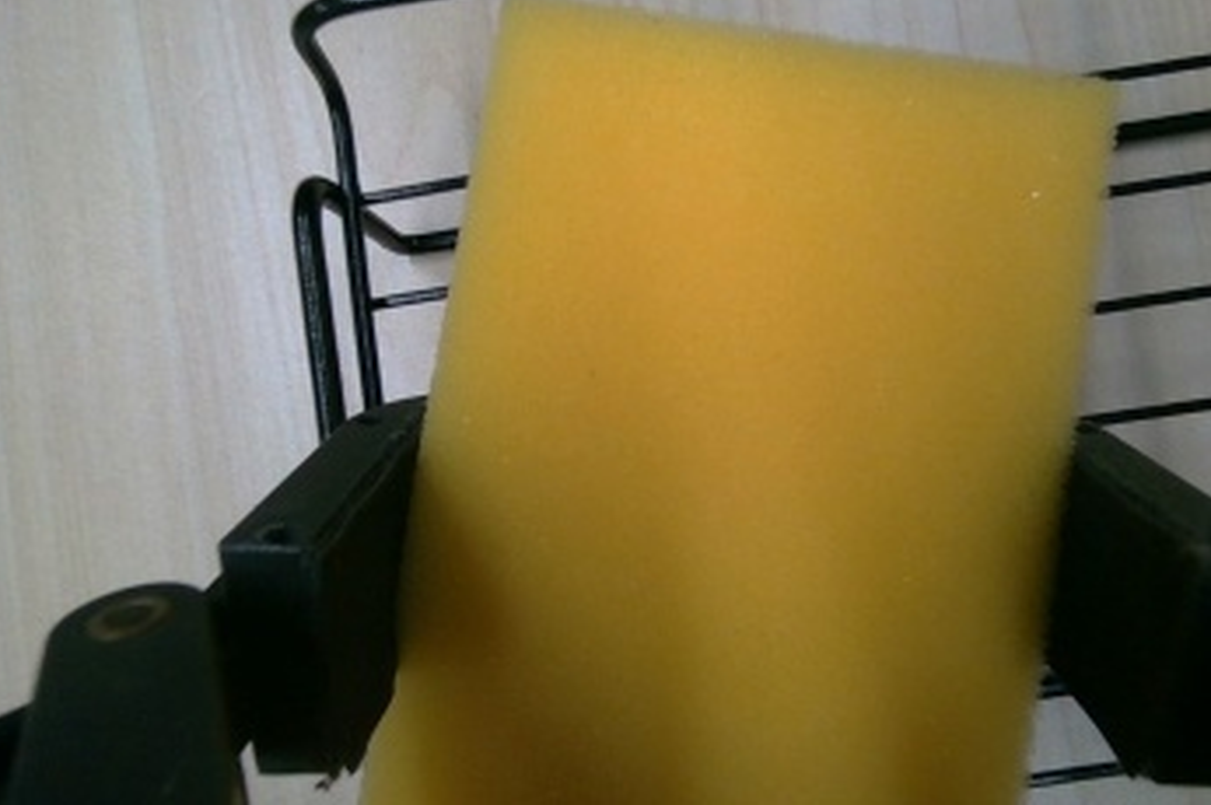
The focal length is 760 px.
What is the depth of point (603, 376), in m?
0.076
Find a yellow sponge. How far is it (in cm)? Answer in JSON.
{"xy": [747, 425], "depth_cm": 7.6}
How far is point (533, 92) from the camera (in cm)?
7.5
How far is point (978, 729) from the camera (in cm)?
7.8
